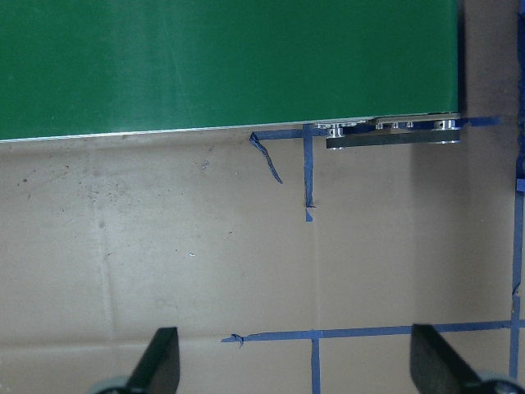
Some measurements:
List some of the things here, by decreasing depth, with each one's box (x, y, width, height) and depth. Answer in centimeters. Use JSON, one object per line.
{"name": "blue tape", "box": [311, 339, 10, 55], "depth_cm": 46.3}
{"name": "blue tape", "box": [221, 320, 290, 22], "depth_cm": 45.3}
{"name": "blue tape", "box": [249, 133, 34, 51], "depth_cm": 43.2}
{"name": "blue tape", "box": [255, 128, 72, 12], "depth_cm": 43.1}
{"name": "blue tape", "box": [303, 125, 12, 97], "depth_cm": 42.9}
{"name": "blue tape", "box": [455, 117, 46, 10], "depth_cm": 42.5}

